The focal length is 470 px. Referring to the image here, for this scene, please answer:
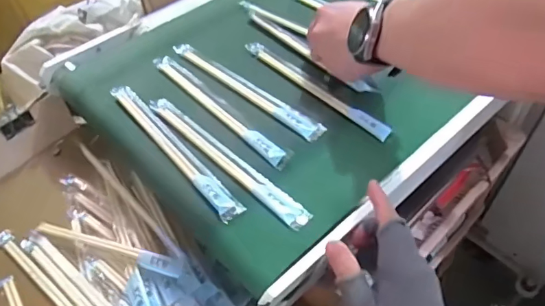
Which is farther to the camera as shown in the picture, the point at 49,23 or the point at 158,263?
the point at 49,23

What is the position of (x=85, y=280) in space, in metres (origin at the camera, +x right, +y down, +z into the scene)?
(-0.208, 0.142, 0.521)

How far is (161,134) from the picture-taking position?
50.3cm

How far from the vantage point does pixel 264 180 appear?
467mm

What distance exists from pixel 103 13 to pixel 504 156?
771 millimetres

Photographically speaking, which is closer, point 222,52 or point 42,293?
point 42,293

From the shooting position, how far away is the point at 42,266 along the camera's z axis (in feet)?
1.772

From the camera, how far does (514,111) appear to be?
0.722 metres

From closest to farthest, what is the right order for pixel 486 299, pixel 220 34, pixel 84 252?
pixel 84 252
pixel 220 34
pixel 486 299

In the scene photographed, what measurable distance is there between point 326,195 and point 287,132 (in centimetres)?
8.8

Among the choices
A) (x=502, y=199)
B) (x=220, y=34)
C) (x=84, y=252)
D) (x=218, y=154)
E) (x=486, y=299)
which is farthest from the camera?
(x=486, y=299)

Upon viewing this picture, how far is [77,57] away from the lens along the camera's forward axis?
23.96 inches

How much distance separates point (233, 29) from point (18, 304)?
1.366ft

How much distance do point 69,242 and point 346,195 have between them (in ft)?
1.087

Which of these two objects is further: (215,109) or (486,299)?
(486,299)

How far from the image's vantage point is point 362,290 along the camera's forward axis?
15.09 inches

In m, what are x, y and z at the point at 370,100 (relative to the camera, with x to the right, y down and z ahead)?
(0.113, -0.060, 0.539)

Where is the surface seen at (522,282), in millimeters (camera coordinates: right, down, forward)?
(490, 253, 916)

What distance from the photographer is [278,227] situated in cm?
42.9

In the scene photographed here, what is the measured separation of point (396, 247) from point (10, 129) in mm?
496

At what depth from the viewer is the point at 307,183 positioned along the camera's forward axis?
46.6 cm

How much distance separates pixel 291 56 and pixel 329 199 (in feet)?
0.742

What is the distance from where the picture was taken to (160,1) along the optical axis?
665 millimetres
